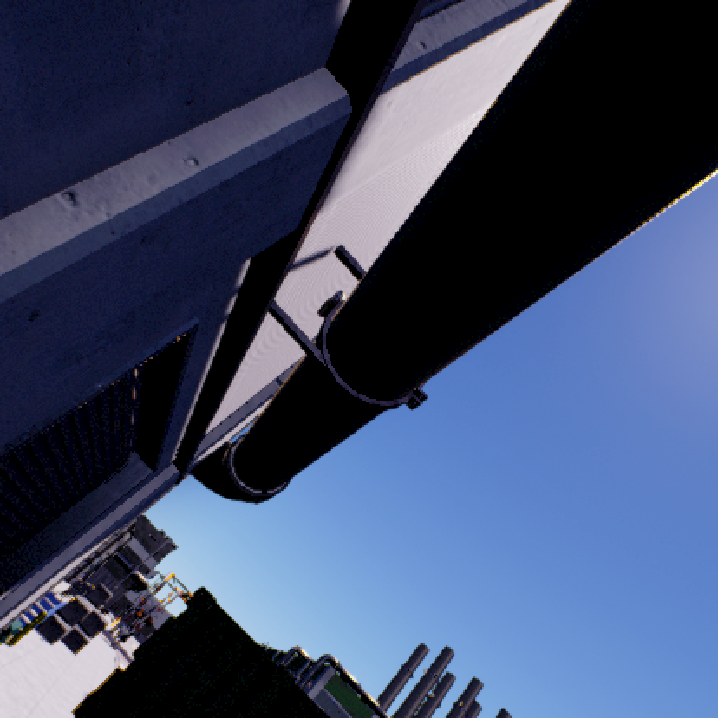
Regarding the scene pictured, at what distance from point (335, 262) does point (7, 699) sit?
11920 mm

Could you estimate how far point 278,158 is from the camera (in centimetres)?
250

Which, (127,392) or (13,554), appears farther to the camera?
(13,554)

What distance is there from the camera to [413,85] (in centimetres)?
306

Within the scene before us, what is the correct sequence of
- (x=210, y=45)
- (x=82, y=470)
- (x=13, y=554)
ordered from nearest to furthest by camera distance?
(x=210, y=45), (x=82, y=470), (x=13, y=554)

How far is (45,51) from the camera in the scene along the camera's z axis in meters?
1.50

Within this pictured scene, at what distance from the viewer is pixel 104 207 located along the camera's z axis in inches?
77.9

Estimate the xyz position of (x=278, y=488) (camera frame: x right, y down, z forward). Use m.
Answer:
(-1.40, 2.25, 9.22)

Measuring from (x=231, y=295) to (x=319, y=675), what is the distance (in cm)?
7051

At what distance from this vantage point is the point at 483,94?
14.0ft

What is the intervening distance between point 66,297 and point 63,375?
0.66 meters

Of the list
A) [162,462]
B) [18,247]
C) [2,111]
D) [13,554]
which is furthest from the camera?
[162,462]

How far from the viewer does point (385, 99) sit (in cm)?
292

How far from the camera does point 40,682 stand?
14333 mm

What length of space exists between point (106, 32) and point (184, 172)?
591 mm

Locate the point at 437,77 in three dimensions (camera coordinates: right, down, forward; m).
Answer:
(0.42, -1.49, 3.24)

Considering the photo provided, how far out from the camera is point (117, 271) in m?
2.18

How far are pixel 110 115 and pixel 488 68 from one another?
2776mm

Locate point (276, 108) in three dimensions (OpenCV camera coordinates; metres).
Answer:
(-0.35, -1.03, 2.47)

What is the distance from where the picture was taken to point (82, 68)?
1631 millimetres

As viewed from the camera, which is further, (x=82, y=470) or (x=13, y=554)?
(x=13, y=554)

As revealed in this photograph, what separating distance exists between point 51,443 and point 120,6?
166 inches

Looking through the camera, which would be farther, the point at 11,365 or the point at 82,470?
the point at 82,470
